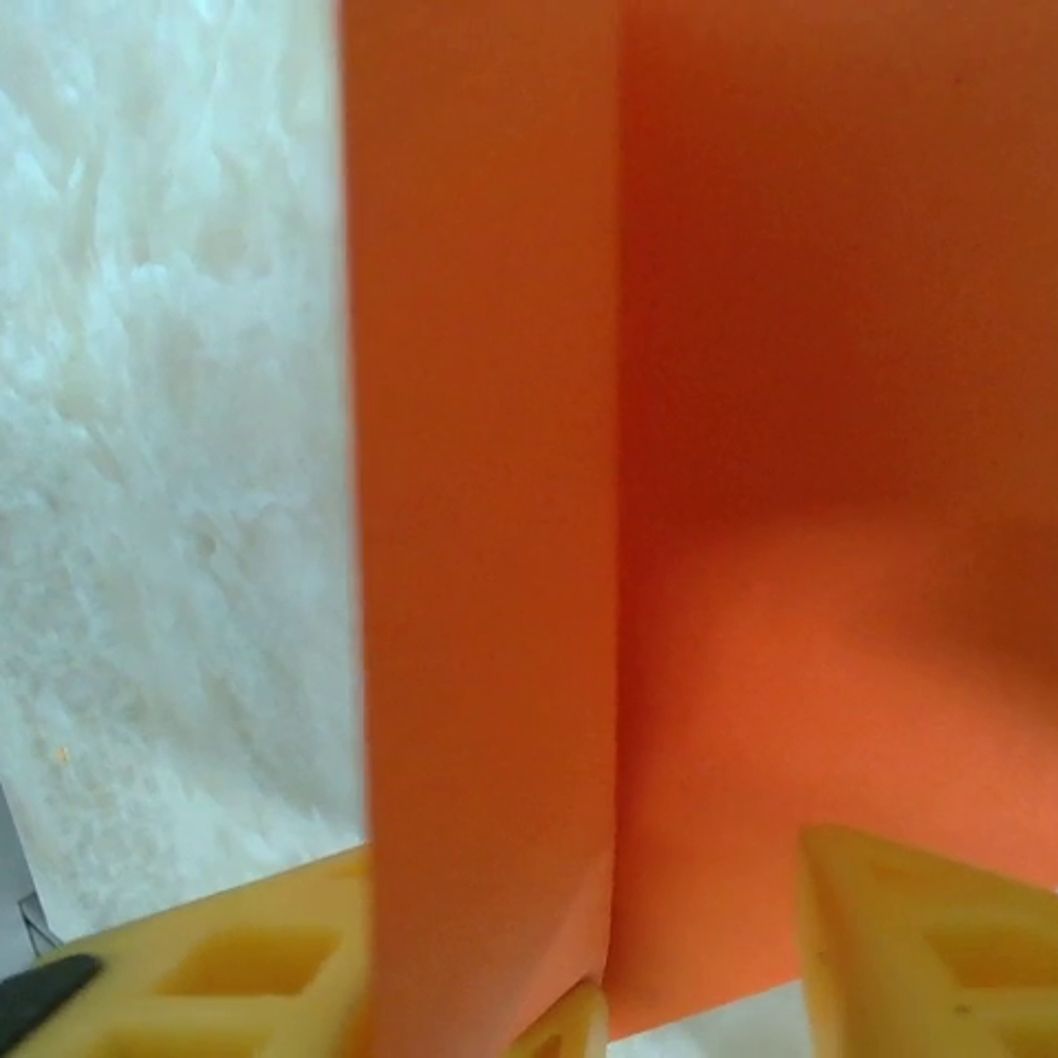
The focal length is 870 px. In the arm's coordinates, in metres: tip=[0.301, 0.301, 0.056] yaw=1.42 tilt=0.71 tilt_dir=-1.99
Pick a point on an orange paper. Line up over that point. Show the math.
Orange paper: at (944, 298)
Spot straight below the gripper: (829, 712)
Offset right in the picture ≈ 0.011 m
Offset up in the picture ≈ 0.058 m
Picture right, in the arm's axes = (cos(yaw), sin(yaw)) = (cos(1.42), sin(1.42)) = (0.150, 0.989)
Picture up, in the arm's axes = (-sin(yaw), cos(yaw)) = (-0.989, 0.150)
Move = offset right × picture right + offset up × picture up = 0.011 × (0.150, 0.989) + 0.058 × (-0.989, 0.150) = (-0.056, 0.020) m
New position = tip + move = (0.301, 0.301) + (-0.056, 0.020) = (0.245, 0.321) m
Length of the move = √((-0.056)² + 0.020²) = 0.059 m
Already lined up (within 0.02 m)? 0.059 ≥ 0.02, so no
